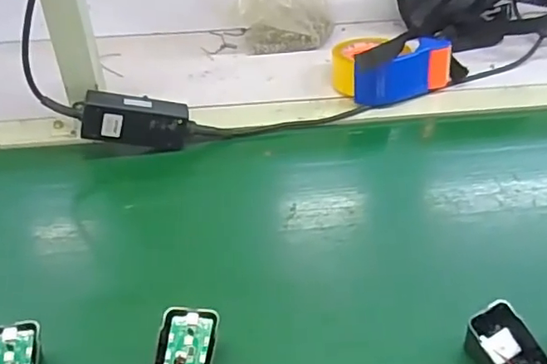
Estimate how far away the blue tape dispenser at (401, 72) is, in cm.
74.5
